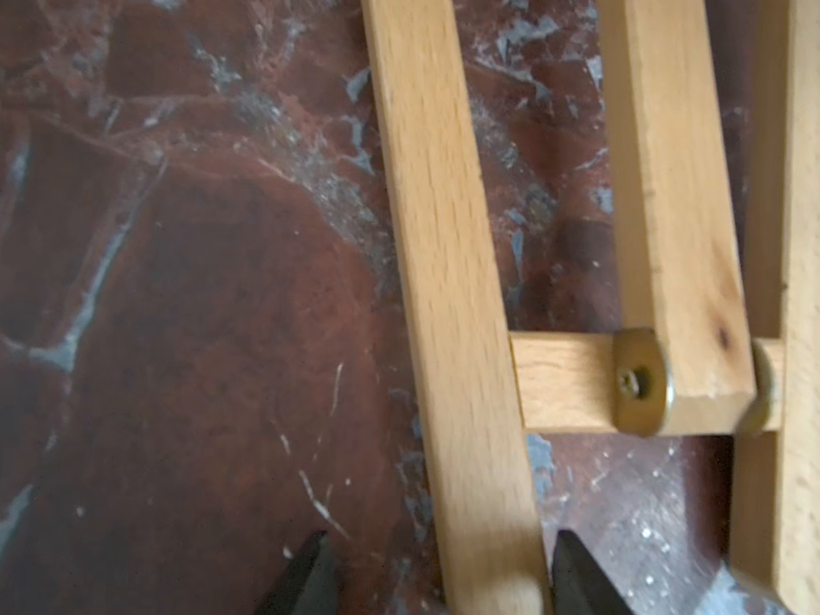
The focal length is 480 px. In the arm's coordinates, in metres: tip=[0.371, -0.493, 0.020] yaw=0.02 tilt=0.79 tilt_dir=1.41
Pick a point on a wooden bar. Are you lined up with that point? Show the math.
Wooden bar: at (490, 541)
Going straight down, the gripper lands at: (442, 553)
Gap right in the picture ≈ 0.008 m
Gap up in the picture ≈ 0.003 m
Picture right, in the arm's axes = (cos(yaw), sin(yaw)) = (cos(0.02), sin(0.02)) = (1.000, 0.020)
Picture up, in the arm's axes = (-sin(yaw), cos(yaw)) = (-0.020, 1.000)
Move = gap right × picture right + gap up × picture up = 0.008 × (1.000, 0.020) + 0.003 × (-0.020, 1.000) = (0.008, 0.003) m
Goal = tip + move = (0.371, -0.493) + (0.008, 0.003) = (0.379, -0.490) m
Distance to move = √(0.008² + 0.003²) = 0.009 m
Lined up (within 0.02 m)? 0.009 < 0.02, so yes
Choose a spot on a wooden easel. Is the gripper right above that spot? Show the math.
Wooden easel: at (683, 373)
Going straight down, the gripper lands at: (442, 553)
Gap right in the picture ≈ 0.043 m
Gap up in the picture ≈ 0.030 m
Picture right, in the arm's axes = (cos(yaw), sin(yaw)) = (cos(0.02), sin(0.02)) = (1.000, 0.020)
Picture up, in the arm's axes = (-sin(yaw), cos(yaw)) = (-0.020, 1.000)
Move = gap right × picture right + gap up × picture up = 0.043 × (1.000, 0.020) + 0.030 × (-0.020, 1.000) = (0.042, 0.031) m
Goal = tip + move = (0.371, -0.493) + (0.042, 0.031) = (0.413, -0.462) m
Distance to move = √(0.042² + 0.031²) = 0.052 m
Lined up (within 0.02 m)? 0.052 ≥ 0.02, so no
